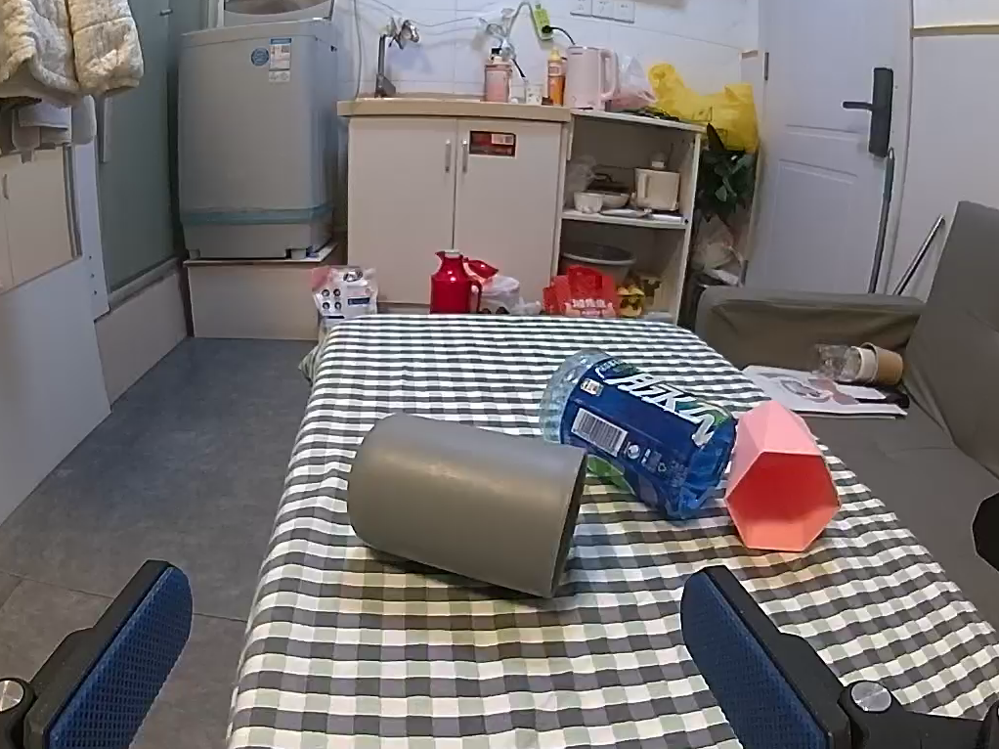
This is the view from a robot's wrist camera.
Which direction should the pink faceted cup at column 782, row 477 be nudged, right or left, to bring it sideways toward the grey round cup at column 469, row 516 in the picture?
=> left
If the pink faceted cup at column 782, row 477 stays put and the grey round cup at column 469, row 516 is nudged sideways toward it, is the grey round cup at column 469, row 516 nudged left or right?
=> right
